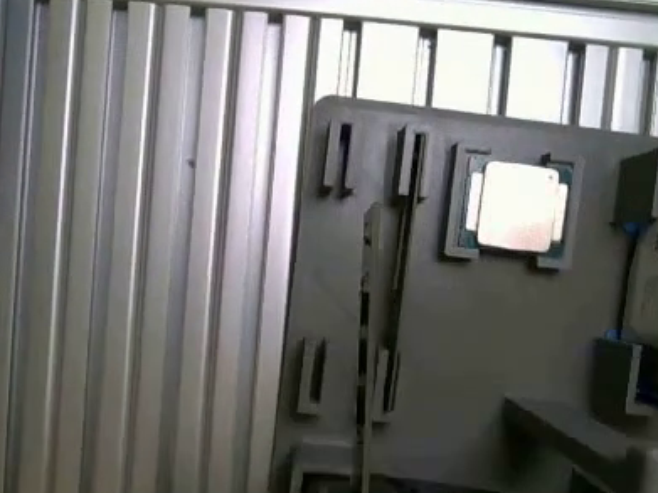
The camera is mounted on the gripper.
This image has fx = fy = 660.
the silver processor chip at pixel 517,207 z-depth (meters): 0.334
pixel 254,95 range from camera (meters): 0.350
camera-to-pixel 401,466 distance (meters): 0.336
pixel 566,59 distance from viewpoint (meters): 0.361
